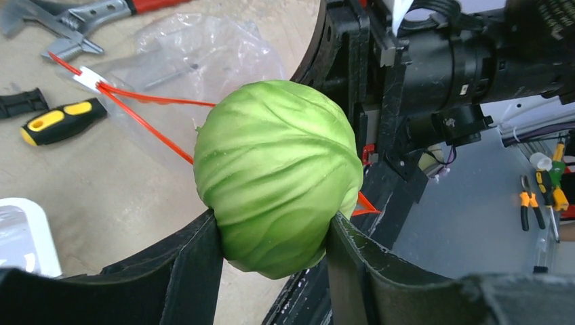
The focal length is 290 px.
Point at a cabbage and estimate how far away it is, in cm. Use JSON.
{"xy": [278, 167], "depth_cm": 11.6}
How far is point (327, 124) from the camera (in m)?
0.128
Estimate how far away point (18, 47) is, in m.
0.299
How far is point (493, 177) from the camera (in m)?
0.686
